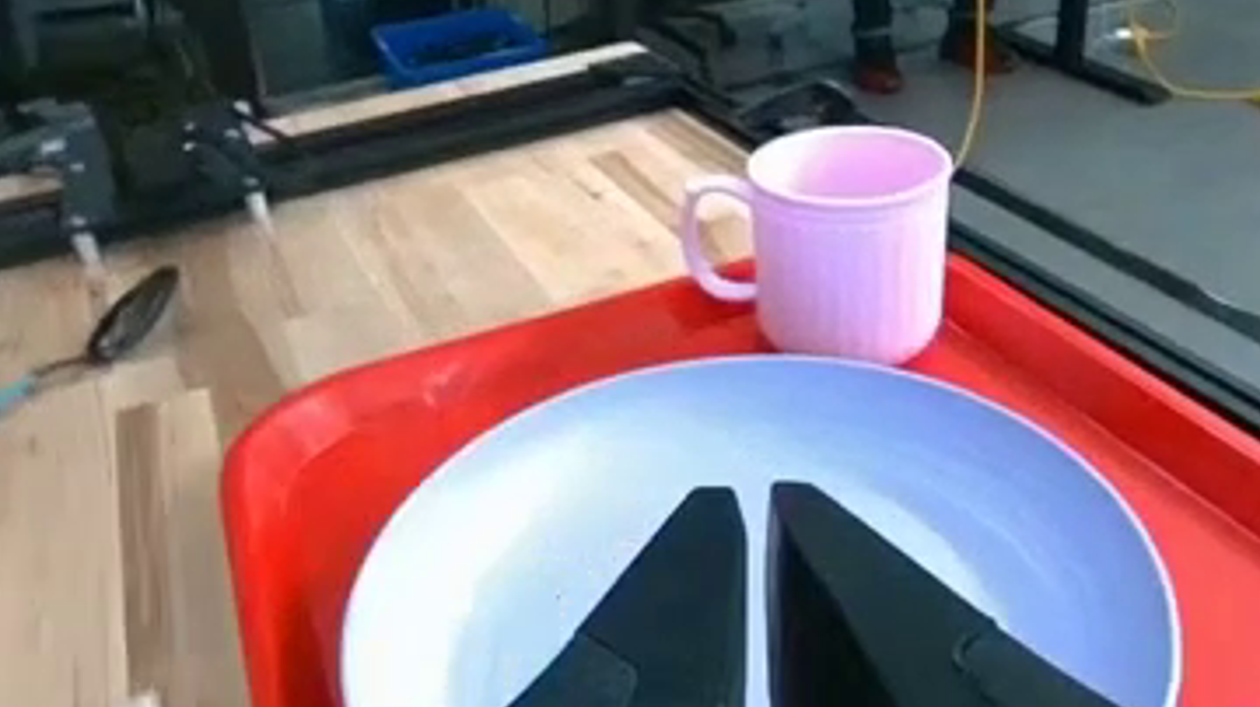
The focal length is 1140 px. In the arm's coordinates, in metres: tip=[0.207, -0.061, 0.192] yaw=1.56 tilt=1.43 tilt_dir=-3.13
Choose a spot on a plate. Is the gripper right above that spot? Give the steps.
Plate: pixel (544, 593)
Where the gripper would land: below the image
Gap right in the image ≈ -0.067 m
Gap up in the image ≈ 0.219 m
Image right, in the arm's axes = (cos(yaw), sin(yaw)) = (cos(1.56), sin(1.56)) = (0.011, 1.000)
Image up, in the arm's axes = (-sin(yaw), cos(yaw)) = (-1.000, 0.011)
Move = gap right × image right + gap up × image up = -0.067 × (0.011, 1.000) + 0.219 × (-1.000, 0.011) = (-0.220, -0.065) m
Goal = tip + move = (0.207, -0.061) + (-0.220, -0.065) = (-0.013, -0.126) m
Distance to move = √((-0.220)² + (-0.065)²) = 0.229 m
Lined up (within 0.02 m)? 0.229 ≥ 0.02, so no
